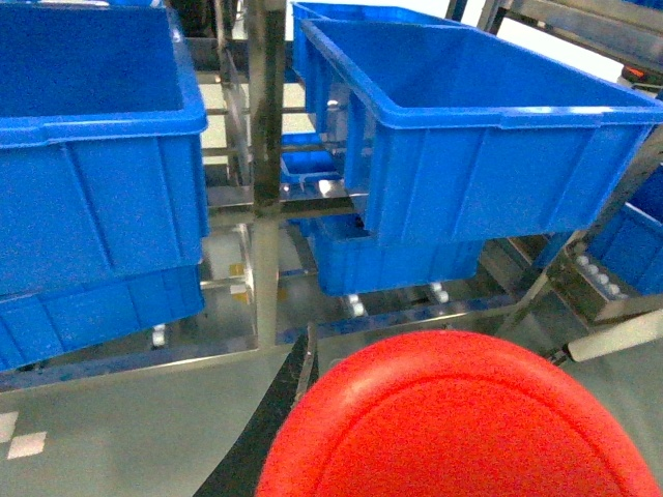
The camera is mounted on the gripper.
Operator: Is the separation between the red button at column 456, row 425 and the camera under 0.04 m? Yes or no?
Robot: No.
Operator: Okay, the point at column 471, row 302 versus the point at column 97, row 322: which one's closer to the camera?
Robot: The point at column 97, row 322.
Operator: How much further from the lens than the point at column 457, row 472 is the point at column 301, row 348?
Robot: 0.062 m.
